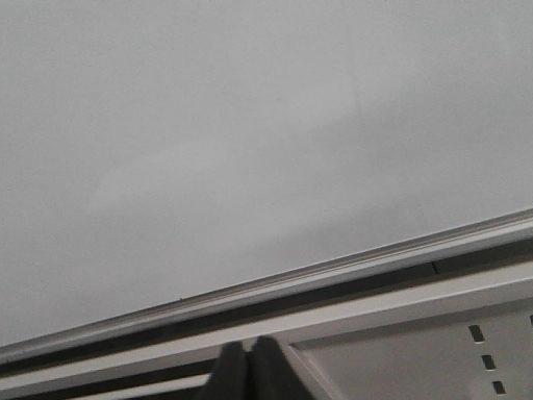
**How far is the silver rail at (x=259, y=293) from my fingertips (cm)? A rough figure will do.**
23

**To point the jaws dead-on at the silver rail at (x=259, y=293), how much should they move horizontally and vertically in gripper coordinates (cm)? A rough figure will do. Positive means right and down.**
(1, 9)

